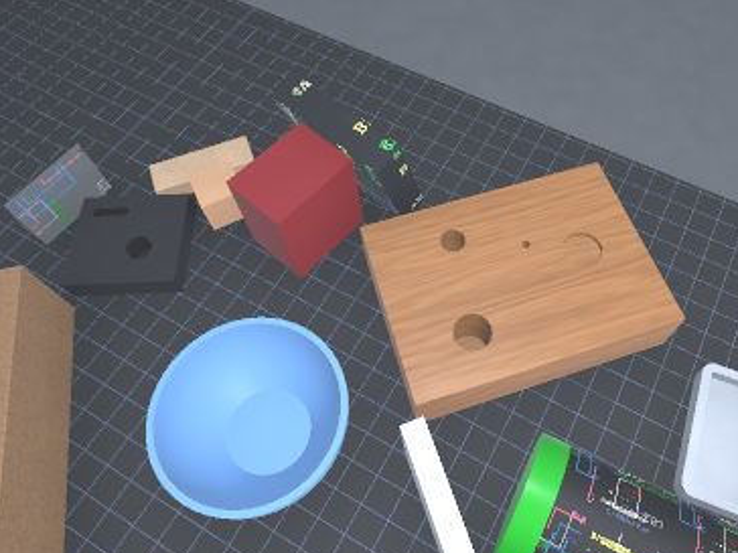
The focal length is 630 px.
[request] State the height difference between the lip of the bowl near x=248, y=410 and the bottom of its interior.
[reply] About 0.048 m.
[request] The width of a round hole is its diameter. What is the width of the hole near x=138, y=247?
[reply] About 0.017 m.
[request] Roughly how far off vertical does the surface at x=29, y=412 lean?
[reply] About 0°.
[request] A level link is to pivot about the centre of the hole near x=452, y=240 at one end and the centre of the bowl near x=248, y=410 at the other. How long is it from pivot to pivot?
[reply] About 0.155 m.
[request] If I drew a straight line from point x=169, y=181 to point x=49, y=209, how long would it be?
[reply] About 0.079 m.
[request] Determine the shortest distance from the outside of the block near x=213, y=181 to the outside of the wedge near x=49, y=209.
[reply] About 0.069 m.
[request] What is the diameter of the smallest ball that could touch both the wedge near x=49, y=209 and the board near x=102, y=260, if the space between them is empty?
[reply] About 0.006 m.
